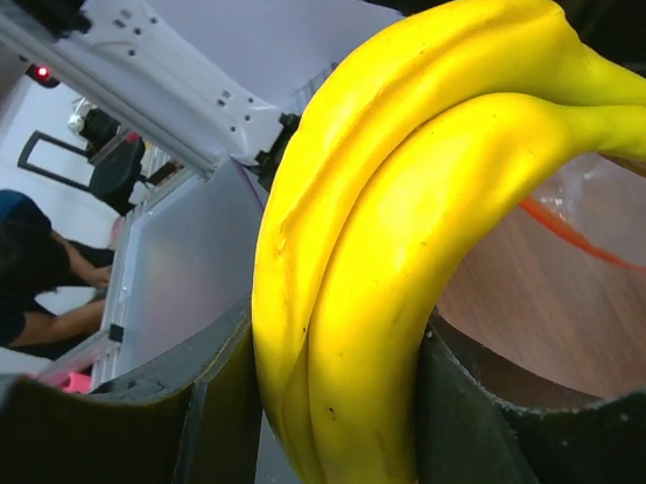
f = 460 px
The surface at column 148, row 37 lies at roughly 40 centimetres from the camera.
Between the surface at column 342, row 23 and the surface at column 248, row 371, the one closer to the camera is the surface at column 248, row 371.
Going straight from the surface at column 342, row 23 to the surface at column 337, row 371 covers 72 centimetres.
